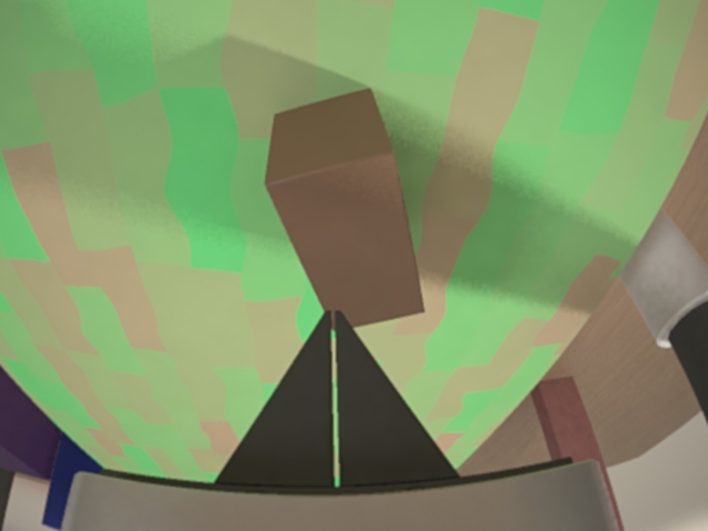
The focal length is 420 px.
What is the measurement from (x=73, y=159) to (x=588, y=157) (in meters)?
0.276

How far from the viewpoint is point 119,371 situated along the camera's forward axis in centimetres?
32.1

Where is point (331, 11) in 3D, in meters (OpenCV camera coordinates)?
(-0.008, -0.100, 0.146)

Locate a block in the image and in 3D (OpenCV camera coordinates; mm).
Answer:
(345, 207), at (-3, -20, 146)

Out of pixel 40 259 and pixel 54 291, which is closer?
pixel 40 259

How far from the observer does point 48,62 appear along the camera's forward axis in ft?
0.457

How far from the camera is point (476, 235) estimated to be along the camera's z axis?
9.46 inches

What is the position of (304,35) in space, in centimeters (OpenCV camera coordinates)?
(-1.9, -9.3, 15.2)

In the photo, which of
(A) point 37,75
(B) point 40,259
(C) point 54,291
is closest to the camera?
(A) point 37,75

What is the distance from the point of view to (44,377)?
0.329m

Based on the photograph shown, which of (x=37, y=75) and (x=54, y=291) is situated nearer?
(x=37, y=75)

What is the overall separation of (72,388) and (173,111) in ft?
1.080

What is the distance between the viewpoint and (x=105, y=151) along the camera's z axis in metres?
0.177

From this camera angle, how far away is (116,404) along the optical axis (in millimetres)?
368

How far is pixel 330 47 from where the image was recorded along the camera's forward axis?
157mm

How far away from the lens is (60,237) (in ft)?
0.694

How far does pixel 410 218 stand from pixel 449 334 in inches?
4.81

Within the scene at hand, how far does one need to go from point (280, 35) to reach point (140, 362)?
278 mm
